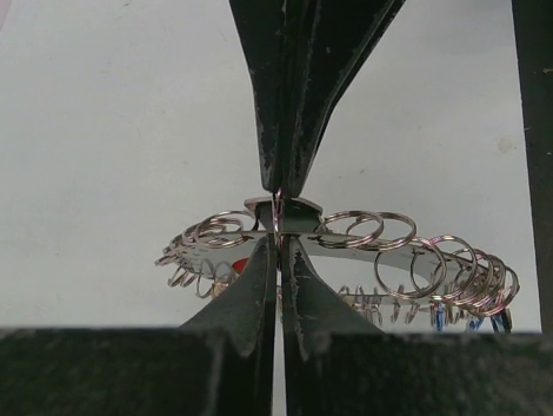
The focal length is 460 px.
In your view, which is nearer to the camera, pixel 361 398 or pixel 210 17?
pixel 361 398

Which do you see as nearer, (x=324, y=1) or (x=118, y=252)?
(x=324, y=1)

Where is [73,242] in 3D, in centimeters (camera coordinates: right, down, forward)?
(-22.5, 3.8, 51.3)

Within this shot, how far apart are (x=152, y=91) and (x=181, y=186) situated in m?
0.139

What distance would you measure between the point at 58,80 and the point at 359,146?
42.5 cm

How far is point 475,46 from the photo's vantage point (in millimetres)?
422

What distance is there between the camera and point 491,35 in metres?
0.420

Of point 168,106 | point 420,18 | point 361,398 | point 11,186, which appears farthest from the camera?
point 11,186

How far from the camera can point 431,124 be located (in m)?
0.413

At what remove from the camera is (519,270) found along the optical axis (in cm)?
35.1

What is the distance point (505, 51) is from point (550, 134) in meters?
0.090

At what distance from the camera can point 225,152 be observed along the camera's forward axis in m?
0.481

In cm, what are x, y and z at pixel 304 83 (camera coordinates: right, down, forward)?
(0.7, -3.1, 11.2)

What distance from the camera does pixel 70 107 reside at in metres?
0.584

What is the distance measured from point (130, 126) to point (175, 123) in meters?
0.063

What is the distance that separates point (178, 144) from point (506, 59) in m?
0.339

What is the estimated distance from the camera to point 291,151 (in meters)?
0.130

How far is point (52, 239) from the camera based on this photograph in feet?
1.721

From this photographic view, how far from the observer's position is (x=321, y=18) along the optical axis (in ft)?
0.323

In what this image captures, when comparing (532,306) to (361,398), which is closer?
(361,398)

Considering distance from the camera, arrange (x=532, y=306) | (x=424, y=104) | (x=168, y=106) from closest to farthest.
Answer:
(x=532, y=306) < (x=424, y=104) < (x=168, y=106)

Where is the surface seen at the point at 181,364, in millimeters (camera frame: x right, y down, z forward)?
(-7, 11, 33)

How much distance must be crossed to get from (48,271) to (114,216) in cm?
9.7
